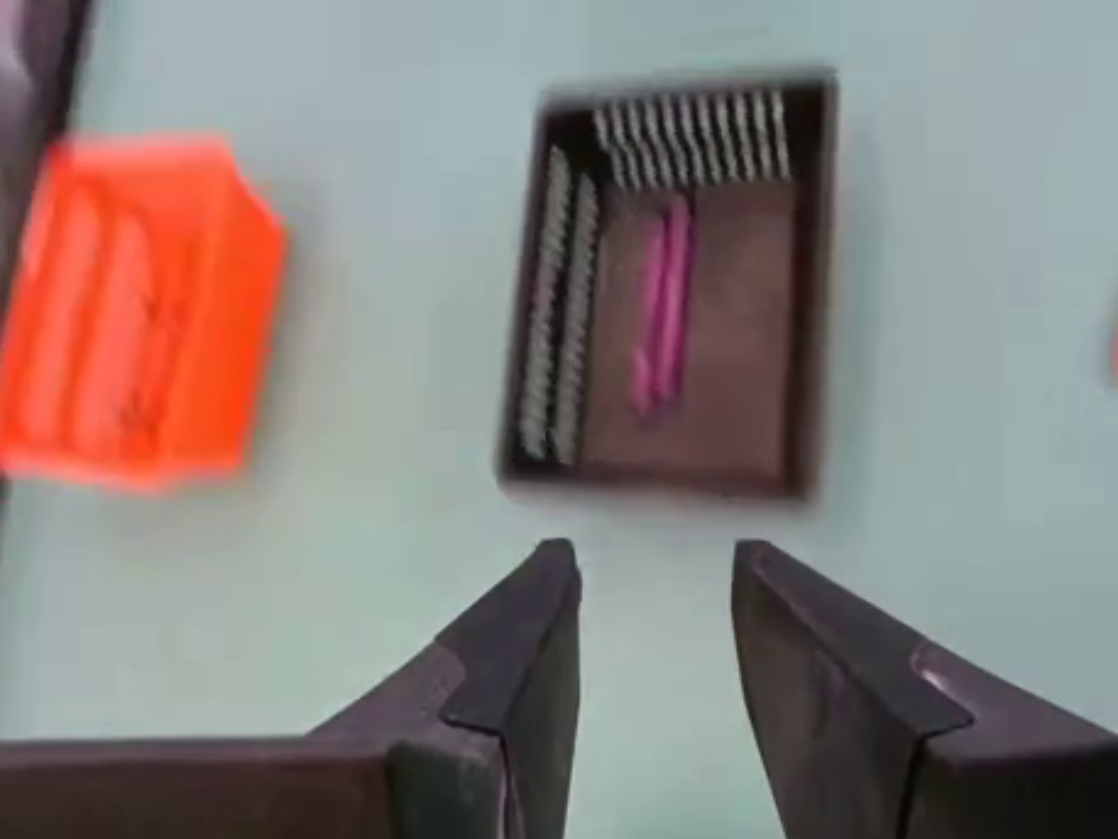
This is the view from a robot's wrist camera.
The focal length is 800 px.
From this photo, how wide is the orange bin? Approx. 12.7 centimetres.
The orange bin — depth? Approx. 40.5 centimetres.
